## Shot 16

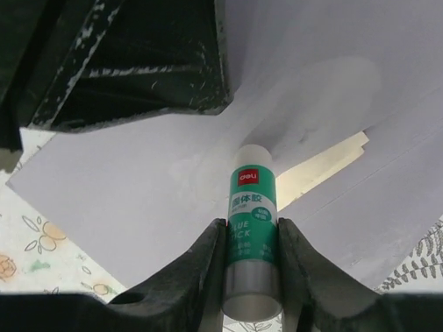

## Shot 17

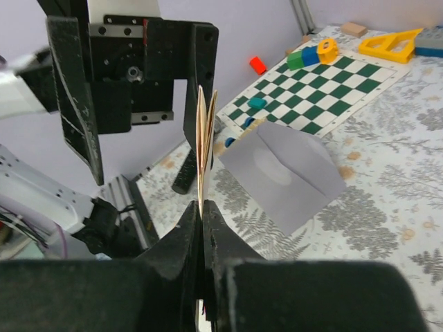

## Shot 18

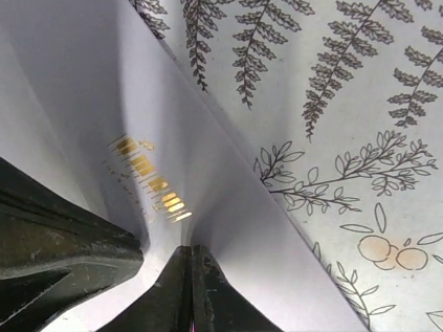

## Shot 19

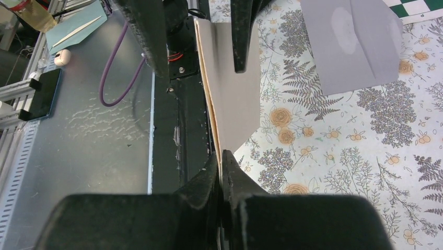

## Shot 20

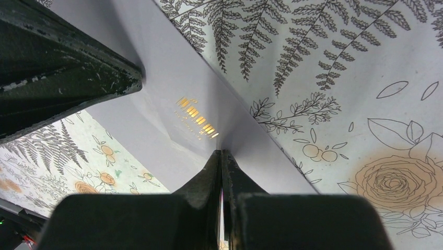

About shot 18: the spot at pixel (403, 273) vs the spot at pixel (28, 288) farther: The spot at pixel (403, 273).
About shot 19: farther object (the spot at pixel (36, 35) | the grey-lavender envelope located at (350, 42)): The spot at pixel (36, 35).
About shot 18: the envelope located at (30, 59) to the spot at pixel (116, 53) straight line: 1.1 inches.
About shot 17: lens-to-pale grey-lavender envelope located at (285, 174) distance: 21.6 inches.
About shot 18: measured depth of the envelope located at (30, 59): 5.2 inches.
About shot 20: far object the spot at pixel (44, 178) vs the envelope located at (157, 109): The spot at pixel (44, 178).
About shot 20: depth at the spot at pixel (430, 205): 4.9 inches.
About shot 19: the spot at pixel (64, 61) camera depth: 26.0 inches.
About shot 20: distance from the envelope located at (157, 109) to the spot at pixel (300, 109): 3.6 inches.
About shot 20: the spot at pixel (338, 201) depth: 1.3 inches.
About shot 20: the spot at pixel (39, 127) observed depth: 4.2 inches.
